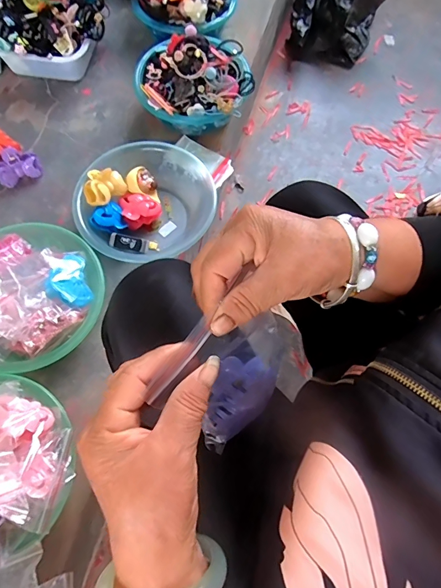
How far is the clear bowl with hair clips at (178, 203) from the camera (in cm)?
68.7
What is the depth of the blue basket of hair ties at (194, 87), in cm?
73.8
